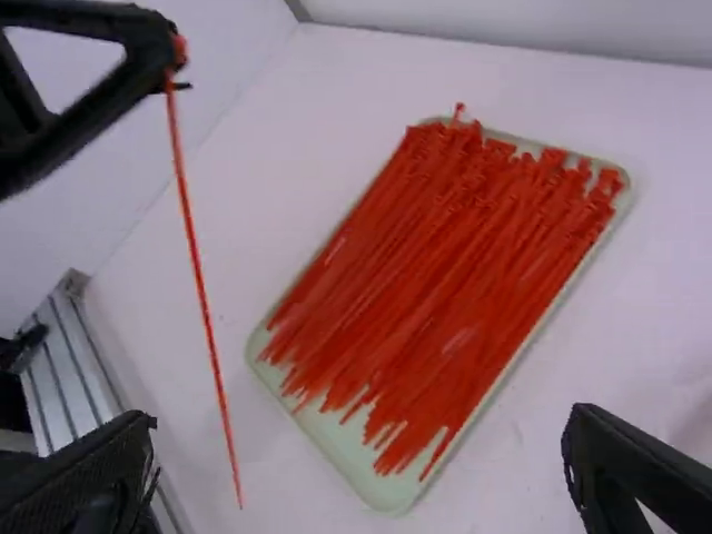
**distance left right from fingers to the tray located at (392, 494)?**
Right by 2.8 centimetres

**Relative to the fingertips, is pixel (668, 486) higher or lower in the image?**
Lower

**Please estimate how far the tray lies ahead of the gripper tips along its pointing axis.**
About 17.9 centimetres

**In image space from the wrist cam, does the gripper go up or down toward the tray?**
Down

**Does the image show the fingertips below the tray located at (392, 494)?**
No

